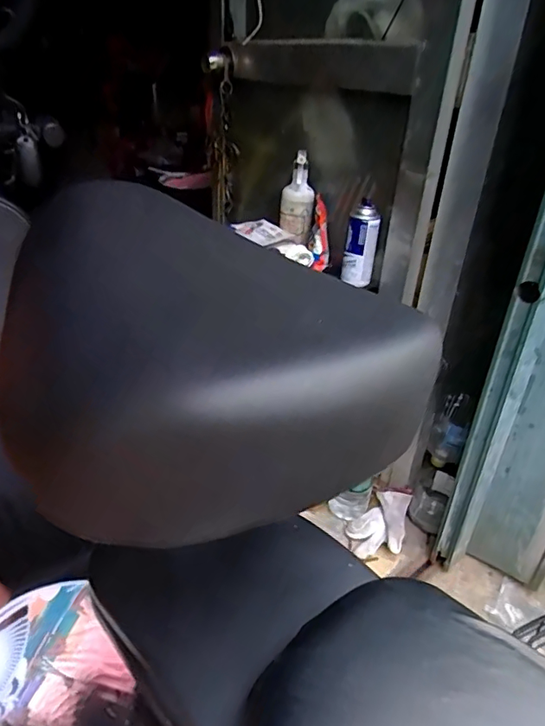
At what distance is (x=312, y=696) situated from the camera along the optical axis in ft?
0.786

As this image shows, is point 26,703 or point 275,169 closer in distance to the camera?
point 26,703

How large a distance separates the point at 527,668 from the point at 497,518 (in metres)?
0.821

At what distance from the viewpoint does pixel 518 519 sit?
3.231 ft

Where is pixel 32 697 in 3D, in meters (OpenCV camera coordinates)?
(-0.192, 0.267, 0.406)

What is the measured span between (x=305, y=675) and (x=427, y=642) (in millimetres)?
69

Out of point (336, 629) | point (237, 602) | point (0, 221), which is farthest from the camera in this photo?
point (0, 221)

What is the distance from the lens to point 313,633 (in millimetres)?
270

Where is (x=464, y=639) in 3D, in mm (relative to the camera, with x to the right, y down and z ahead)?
(103, 148, 272)

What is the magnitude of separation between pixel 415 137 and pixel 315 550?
0.784 metres

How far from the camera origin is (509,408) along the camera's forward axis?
0.849 meters

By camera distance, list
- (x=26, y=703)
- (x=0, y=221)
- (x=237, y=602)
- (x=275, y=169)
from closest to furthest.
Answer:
(x=237, y=602), (x=26, y=703), (x=0, y=221), (x=275, y=169)

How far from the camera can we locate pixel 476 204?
974 mm

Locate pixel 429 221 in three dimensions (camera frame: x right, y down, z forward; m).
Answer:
(0.301, -0.271, 0.973)

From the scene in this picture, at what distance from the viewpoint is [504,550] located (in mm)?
1029

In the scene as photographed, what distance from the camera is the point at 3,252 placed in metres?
0.727

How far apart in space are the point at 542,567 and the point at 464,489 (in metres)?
0.247

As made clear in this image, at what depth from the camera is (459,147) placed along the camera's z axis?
886 mm

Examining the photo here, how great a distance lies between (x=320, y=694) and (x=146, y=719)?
8.53 inches

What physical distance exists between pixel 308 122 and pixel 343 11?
196mm

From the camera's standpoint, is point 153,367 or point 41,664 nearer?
point 153,367

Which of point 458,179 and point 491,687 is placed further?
point 458,179

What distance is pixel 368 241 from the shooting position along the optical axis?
0.984 metres
